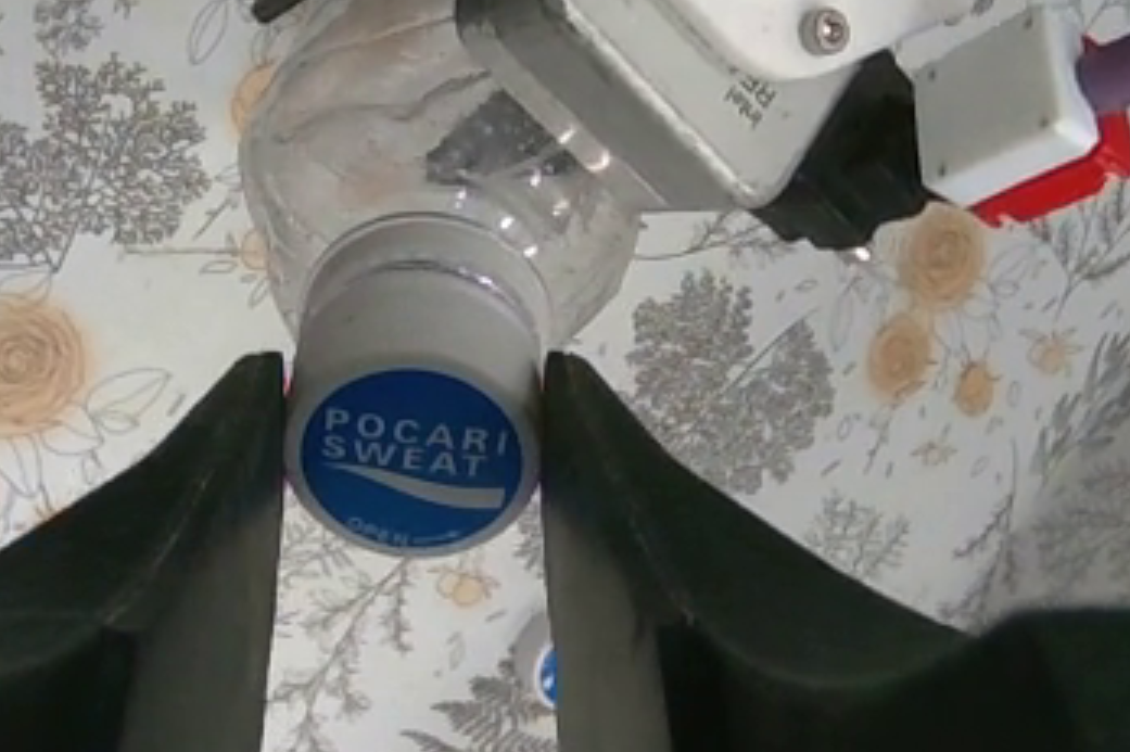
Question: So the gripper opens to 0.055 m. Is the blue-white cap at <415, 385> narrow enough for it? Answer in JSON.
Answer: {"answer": true}

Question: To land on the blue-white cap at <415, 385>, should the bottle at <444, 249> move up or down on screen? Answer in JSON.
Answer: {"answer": "down"}

